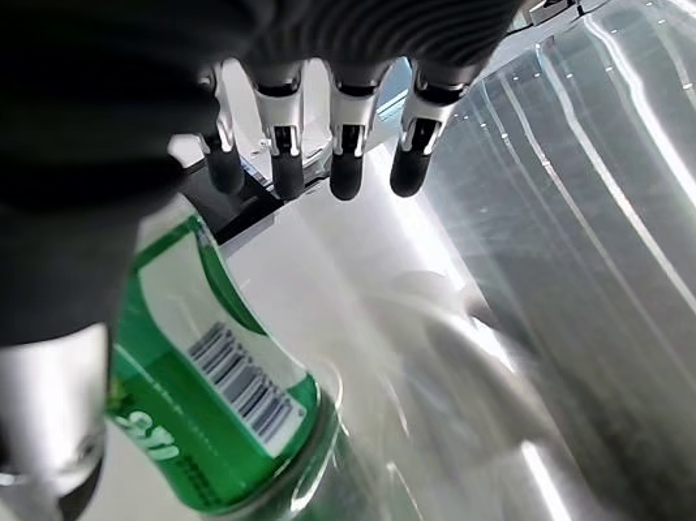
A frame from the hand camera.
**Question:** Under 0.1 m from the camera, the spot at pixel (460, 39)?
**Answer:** Yes.

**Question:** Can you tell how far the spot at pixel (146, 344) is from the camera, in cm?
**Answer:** 10.3 cm.

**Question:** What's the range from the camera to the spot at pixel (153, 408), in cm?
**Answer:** 10.5 cm.

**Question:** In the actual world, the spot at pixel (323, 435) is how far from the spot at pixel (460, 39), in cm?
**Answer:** 11.7 cm.

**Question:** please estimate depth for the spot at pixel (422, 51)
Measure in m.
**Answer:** 0.087 m.

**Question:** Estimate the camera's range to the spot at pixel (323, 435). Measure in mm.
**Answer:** 135 mm.

